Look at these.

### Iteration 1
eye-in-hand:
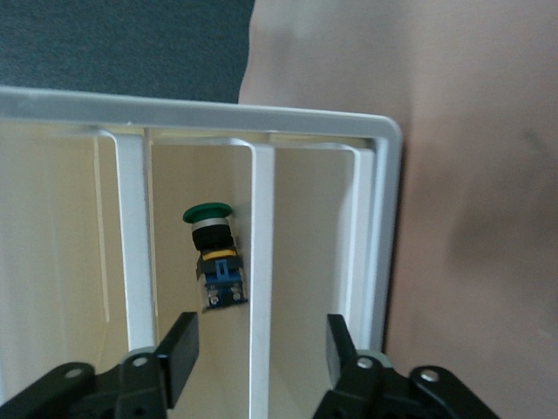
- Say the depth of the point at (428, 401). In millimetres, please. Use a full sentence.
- The point at (428, 401) has a depth from the camera of 96 millimeters.
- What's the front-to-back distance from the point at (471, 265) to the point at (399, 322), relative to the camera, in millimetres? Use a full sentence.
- How much farther the point at (399, 322) is than the point at (471, 265) from the camera: 50 millimeters.
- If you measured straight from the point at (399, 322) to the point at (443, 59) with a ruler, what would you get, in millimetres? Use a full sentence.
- The straight-line distance between the point at (399, 322) and the point at (443, 59) is 157 millimeters.
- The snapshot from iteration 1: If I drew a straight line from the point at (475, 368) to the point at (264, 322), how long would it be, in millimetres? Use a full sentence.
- The distance from the point at (475, 368) to the point at (264, 322) is 112 millimeters.
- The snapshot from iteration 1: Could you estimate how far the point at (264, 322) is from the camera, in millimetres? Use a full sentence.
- The image puts the point at (264, 322) at a depth of 202 millimeters.

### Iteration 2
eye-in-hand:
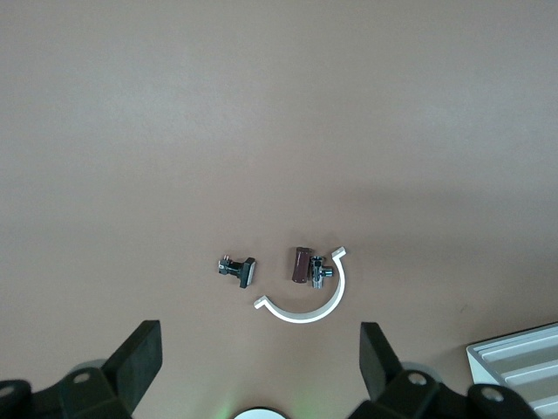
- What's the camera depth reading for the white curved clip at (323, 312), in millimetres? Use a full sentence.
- The white curved clip at (323, 312) lies at roughly 636 millimeters from the camera.
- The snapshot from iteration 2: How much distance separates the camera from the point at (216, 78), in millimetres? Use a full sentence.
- The point at (216, 78) appears at a camera distance of 568 millimeters.
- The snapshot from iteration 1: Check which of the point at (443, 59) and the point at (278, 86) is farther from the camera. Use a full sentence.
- Of the point at (443, 59) and the point at (278, 86), the one with the larger depth is the point at (278, 86).
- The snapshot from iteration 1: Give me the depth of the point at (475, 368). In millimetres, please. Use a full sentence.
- The estimated depth of the point at (475, 368) from the camera is 164 millimeters.
